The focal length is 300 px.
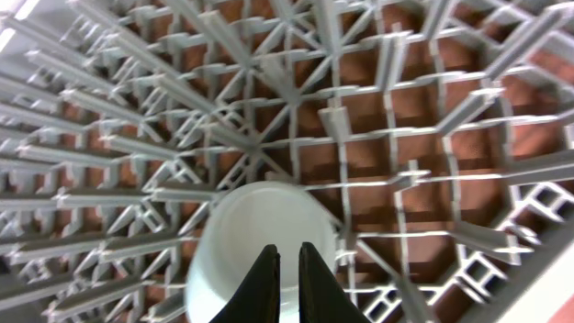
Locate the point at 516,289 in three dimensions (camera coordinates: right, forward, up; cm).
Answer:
(14.8, 19.4, -8.3)

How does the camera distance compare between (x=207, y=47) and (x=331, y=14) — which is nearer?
(x=331, y=14)

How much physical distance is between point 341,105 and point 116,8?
26.0cm

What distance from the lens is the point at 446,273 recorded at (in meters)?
0.216

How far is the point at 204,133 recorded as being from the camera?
271 mm

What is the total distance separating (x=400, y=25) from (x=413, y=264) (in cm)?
19.0

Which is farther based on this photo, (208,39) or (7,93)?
(7,93)

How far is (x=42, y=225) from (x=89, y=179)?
0.069 metres

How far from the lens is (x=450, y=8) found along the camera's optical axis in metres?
0.199

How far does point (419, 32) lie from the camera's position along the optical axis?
242 millimetres

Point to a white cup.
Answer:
[257, 224]

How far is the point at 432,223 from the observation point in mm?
226

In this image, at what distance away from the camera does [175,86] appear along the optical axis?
0.715 ft

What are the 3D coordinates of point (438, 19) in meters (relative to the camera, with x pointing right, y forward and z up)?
(0.109, 0.214, 0.102)

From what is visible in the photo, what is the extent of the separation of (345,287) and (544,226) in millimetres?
142

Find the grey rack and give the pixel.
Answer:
(405, 133)

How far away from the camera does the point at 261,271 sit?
0.240 ft

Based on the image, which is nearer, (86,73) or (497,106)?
(497,106)

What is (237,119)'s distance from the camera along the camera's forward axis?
262 mm
